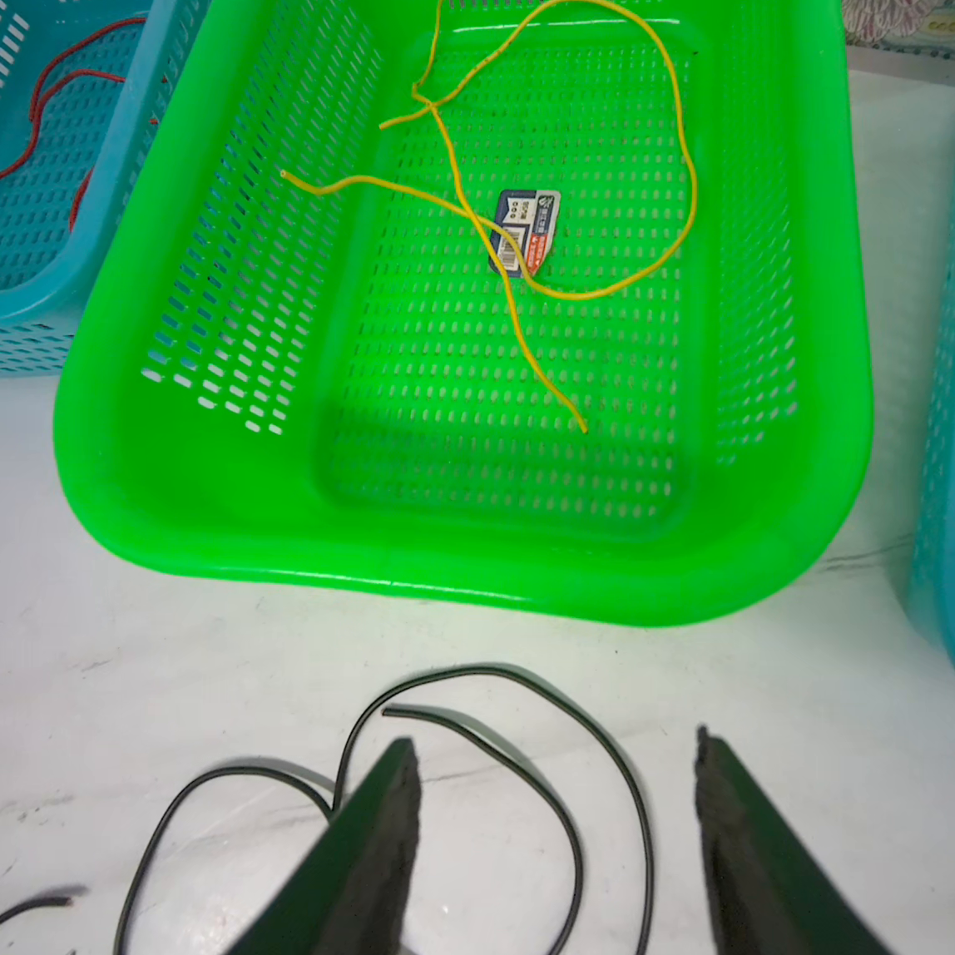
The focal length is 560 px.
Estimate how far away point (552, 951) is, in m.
0.205
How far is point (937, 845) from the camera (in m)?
0.203
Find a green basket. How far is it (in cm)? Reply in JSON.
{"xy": [467, 580], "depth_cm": 15.6}
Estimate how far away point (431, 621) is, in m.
0.250
